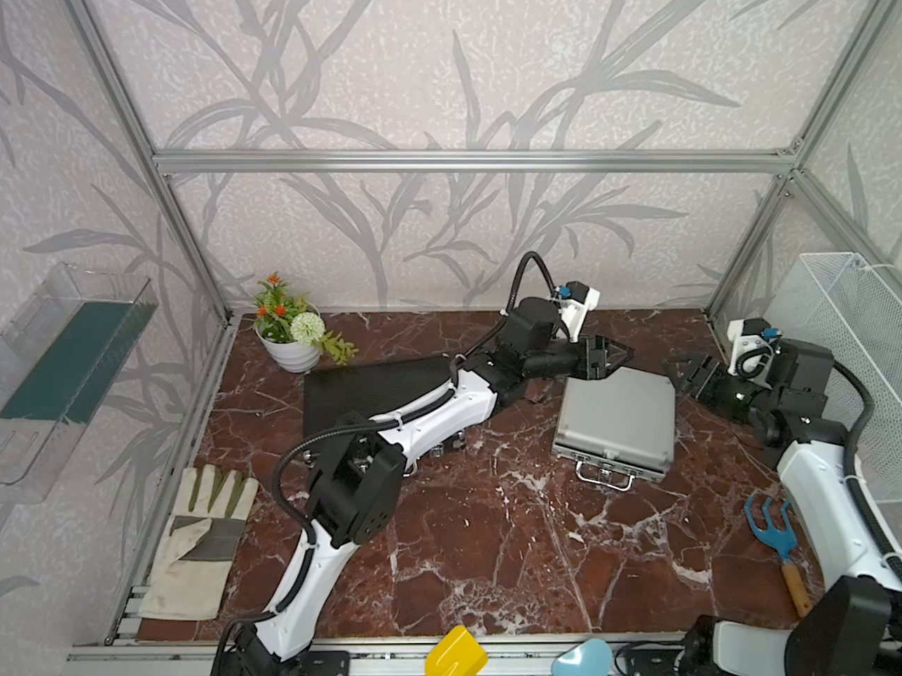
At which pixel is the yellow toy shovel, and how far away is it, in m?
(452, 665), 0.762 m
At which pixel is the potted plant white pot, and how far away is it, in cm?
(291, 329), 99.4 cm
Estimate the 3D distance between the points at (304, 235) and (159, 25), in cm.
42.2
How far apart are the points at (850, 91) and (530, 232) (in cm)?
57.6
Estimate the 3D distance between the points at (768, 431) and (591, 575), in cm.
39.8
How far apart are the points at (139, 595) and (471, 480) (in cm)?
58.3
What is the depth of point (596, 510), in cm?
92.2
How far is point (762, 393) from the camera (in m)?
0.677
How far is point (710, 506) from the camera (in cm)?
92.2
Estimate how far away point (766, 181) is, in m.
1.017
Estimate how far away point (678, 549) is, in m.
0.878
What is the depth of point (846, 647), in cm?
41.0
